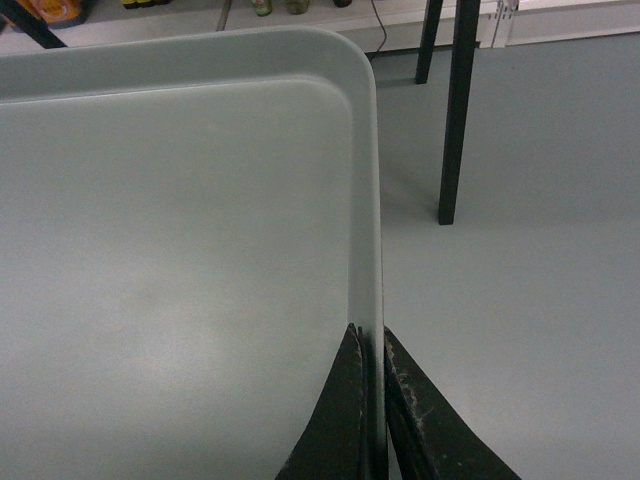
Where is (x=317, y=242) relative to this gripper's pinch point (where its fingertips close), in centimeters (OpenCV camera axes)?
(-1.2, -2.4, 1.9)

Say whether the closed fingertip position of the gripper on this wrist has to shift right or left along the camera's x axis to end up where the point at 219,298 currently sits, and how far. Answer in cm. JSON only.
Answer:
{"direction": "left", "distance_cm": 4.0}

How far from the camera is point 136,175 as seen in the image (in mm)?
137

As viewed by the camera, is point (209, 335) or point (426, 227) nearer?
point (209, 335)

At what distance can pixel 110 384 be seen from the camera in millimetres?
105

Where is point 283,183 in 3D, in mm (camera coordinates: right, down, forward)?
(-15, -21, 132)

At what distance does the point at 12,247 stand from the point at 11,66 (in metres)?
0.076

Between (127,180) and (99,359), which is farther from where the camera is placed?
(127,180)

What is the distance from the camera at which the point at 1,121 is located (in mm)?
153

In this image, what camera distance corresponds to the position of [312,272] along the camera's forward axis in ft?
0.379

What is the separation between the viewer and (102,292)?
0.381 ft

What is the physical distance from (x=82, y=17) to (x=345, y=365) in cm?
185.8

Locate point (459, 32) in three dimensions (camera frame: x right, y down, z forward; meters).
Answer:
(0.240, -0.395, 0.731)

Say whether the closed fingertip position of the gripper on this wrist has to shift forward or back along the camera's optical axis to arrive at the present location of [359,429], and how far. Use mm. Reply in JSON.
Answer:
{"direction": "back", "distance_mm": 36}

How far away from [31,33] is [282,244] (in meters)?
1.288

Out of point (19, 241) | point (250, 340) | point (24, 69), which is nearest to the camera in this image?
point (250, 340)

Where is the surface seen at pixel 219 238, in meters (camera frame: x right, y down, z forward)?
(-0.033, -0.003, 0.123)

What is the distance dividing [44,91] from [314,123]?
110 mm

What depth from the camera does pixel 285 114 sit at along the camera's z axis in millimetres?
144

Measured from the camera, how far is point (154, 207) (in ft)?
0.428

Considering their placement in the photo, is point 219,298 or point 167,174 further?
point 167,174

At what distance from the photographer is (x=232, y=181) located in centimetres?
13.4

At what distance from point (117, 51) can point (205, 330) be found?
0.108 m

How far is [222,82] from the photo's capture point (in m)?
0.152

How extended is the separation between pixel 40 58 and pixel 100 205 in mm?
65

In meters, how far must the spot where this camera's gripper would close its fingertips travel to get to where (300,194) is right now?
0.052

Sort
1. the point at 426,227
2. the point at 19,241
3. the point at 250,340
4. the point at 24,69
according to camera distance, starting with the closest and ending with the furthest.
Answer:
the point at 250,340 → the point at 19,241 → the point at 24,69 → the point at 426,227
